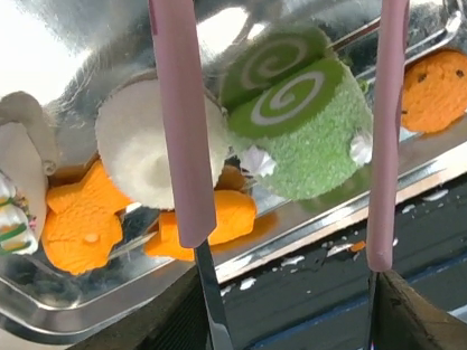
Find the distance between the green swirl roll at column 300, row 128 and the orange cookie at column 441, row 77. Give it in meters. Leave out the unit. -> 0.083
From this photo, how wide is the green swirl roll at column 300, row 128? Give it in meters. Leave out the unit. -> 0.055
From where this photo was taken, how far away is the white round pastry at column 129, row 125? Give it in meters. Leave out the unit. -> 0.192
